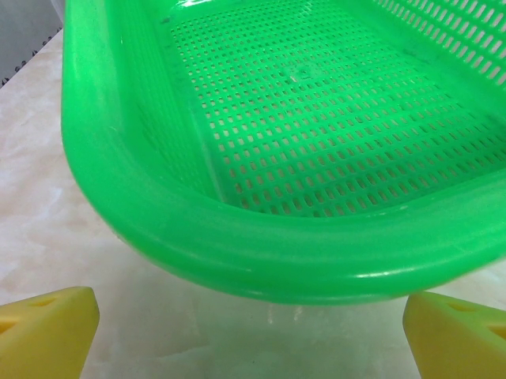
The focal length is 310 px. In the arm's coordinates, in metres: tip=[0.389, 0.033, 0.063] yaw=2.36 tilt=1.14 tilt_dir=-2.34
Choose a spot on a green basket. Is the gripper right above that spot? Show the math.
Green basket: at (261, 253)
Spot straight below the gripper: (250, 305)
Error right in the picture ≈ 0.003 m
Error up in the picture ≈ -0.006 m (measured parallel to the ground, though from here the point appears above the landing spot)
Picture right, in the arm's axes = (cos(yaw), sin(yaw)) = (cos(2.36), sin(2.36)) = (-0.710, 0.704)
Picture up, in the arm's axes = (-sin(yaw), cos(yaw)) = (-0.704, -0.710)
Move = error right * picture right + error up * picture up = 0.003 * (-0.710, 0.704) + (-0.006) * (-0.704, -0.710) = (0.002, 0.006) m
New position = tip + move = (0.389, 0.033) + (0.002, 0.006) = (0.391, 0.039) m
Distance to move = sqrt(0.002^2 + 0.006^2) = 0.006 m
Lined up (within 0.02 m)? 0.006 < 0.02, so yes
